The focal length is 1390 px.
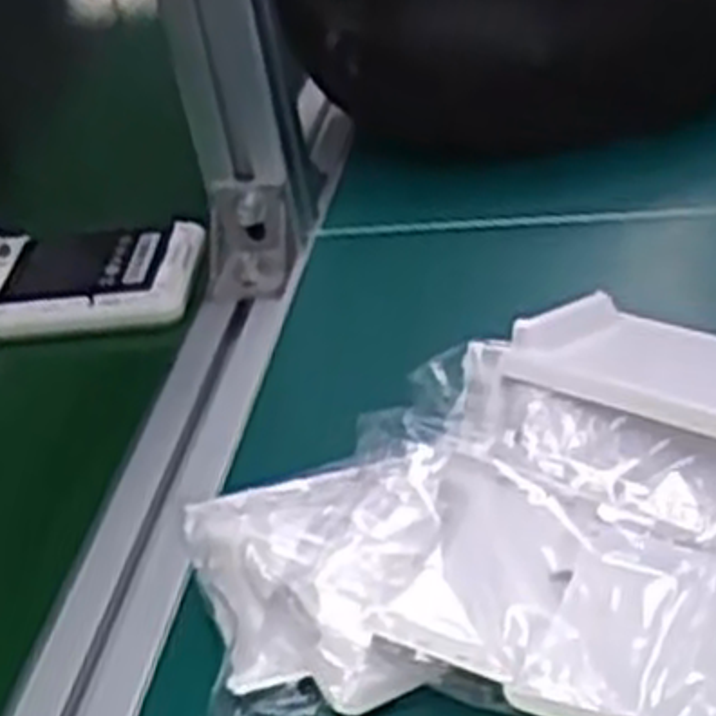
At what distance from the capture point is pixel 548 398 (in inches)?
19.01

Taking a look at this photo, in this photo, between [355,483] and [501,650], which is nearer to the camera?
[501,650]

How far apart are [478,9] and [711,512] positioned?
40.8cm

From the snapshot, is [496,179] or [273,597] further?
[496,179]

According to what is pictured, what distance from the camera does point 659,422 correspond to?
457mm

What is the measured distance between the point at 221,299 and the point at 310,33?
0.179 metres

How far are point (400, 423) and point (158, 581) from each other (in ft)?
0.331

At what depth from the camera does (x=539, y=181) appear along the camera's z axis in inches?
27.22

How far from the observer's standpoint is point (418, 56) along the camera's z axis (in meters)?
0.787

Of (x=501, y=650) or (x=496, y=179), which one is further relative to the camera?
(x=496, y=179)

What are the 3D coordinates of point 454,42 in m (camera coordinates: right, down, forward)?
(0.054, -0.173, 0.785)

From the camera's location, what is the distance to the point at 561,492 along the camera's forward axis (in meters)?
0.440

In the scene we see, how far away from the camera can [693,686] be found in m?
0.377

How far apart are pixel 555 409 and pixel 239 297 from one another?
22.0 cm

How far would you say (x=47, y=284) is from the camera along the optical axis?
2.267 ft

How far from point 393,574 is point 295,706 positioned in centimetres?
5.4

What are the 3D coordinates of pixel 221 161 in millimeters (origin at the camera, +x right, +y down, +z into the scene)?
(-63, -91, 670)

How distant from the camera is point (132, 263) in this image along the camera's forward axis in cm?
69.7

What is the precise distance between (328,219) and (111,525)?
0.192 meters

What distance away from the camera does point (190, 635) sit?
45.6cm

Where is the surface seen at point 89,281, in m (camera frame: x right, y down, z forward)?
(-0.127, -0.036, 0.681)

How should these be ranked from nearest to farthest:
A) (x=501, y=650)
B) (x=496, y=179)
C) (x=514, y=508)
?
(x=501, y=650)
(x=514, y=508)
(x=496, y=179)

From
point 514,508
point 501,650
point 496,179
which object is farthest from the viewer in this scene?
point 496,179
